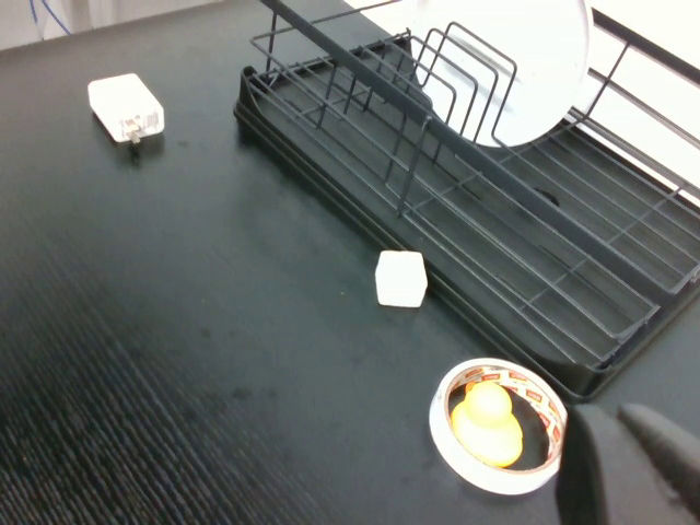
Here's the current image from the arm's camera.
Hey, how wide's the white cube at pixel [399, 276]? Tell me briefly. -> 4 cm or so.
With the gripper opened to 2 cm, will the yellow duck at pixel [487, 429] fit between the fingers? -> No
Given the tape roll at pixel [497, 480] and the white cube at pixel [399, 276], return the one farther from the camera. Answer in a sentence. -> The white cube lies farther out.
